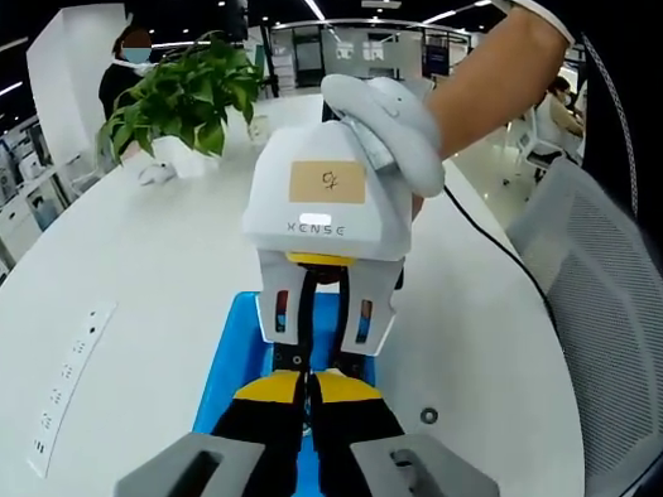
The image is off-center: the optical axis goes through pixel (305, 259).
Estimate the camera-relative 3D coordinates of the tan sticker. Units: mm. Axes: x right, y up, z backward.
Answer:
(4, 25, -89)
